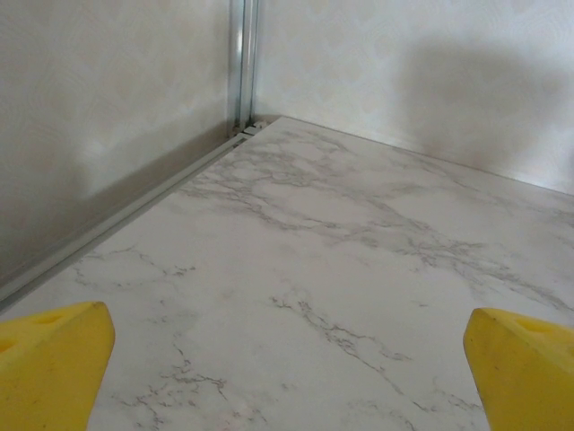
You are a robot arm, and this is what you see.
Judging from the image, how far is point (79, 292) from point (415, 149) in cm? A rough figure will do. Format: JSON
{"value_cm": 43}
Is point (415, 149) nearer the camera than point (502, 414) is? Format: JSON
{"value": false}
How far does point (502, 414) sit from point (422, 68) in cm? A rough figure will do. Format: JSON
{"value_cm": 43}
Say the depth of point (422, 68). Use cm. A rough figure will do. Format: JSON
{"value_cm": 43}
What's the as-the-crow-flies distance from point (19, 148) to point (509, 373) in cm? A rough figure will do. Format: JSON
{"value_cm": 33}
